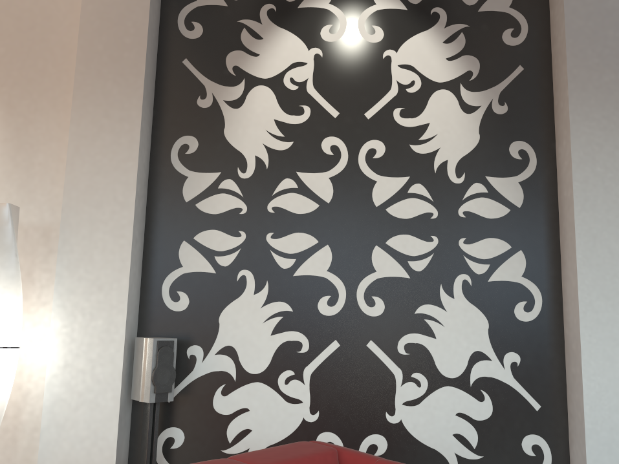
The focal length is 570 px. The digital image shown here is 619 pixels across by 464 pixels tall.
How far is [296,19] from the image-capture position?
3.54 m

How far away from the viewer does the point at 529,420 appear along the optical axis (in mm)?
3126

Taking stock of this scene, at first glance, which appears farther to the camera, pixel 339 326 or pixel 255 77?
pixel 255 77

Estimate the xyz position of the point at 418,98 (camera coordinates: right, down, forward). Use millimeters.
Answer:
(653, -802, 3438)

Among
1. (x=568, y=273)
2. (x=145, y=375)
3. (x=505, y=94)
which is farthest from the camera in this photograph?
(x=505, y=94)

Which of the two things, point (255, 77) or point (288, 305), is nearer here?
point (288, 305)

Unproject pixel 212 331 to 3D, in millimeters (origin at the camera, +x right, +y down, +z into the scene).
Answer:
(-546, 559, 3237)

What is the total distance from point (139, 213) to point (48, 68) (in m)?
1.13

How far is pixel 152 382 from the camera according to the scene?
2929mm

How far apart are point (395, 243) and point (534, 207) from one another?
84 cm

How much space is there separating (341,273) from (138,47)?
1.74m

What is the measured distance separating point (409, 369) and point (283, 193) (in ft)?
4.05

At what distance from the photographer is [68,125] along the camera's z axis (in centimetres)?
345

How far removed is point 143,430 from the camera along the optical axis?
2995 mm

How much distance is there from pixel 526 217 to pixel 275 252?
1467mm

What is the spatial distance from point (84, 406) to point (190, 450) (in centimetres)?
61

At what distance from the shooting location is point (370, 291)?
128 inches

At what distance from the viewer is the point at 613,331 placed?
2998mm

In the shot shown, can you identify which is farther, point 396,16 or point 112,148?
point 396,16

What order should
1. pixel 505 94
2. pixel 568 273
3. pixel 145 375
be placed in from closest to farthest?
pixel 145 375, pixel 568 273, pixel 505 94

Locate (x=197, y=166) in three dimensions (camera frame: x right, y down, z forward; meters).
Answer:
(-0.66, -0.39, 3.39)

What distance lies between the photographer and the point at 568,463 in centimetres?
308

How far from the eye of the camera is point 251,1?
11.7ft
